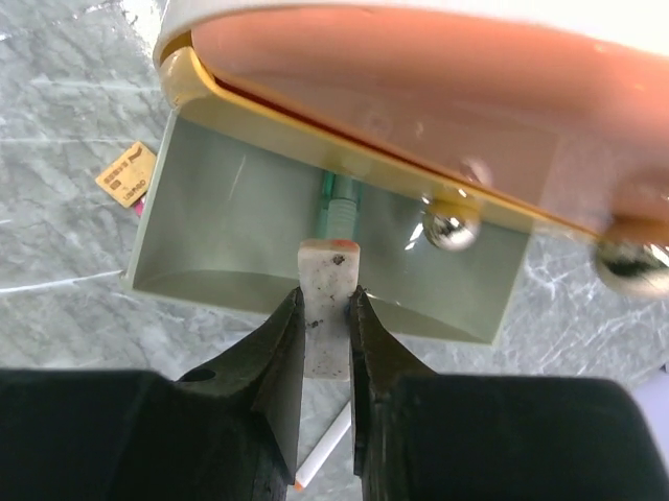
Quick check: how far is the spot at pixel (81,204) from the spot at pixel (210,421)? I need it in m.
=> Looks like 0.226 m.
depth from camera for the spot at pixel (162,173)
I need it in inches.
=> The depth is 6.2 in.
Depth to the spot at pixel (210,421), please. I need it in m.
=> That's 0.047 m.
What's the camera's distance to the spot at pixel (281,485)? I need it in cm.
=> Around 8.0 cm.
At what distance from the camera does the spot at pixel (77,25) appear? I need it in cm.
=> Approximately 20.8 cm.
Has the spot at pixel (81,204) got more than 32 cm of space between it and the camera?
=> No
